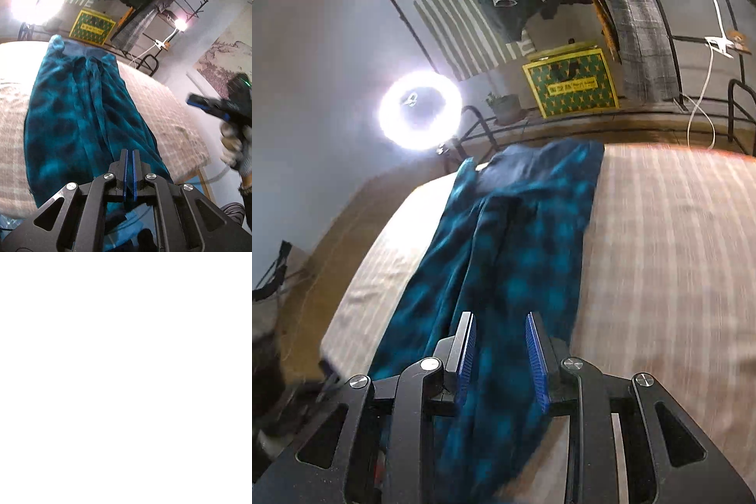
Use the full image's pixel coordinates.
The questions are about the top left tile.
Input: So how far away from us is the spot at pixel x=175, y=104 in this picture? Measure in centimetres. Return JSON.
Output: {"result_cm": 71.0}
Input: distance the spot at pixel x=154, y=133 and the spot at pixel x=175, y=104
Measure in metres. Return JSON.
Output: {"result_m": 0.415}
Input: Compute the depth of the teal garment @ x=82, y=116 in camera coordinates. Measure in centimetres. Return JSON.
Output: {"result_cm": 22.5}
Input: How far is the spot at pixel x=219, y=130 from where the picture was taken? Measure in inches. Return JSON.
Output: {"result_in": 36.1}
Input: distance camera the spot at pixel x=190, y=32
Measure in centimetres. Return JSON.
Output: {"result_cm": 114.1}
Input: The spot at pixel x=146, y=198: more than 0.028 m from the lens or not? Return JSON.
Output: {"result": true}
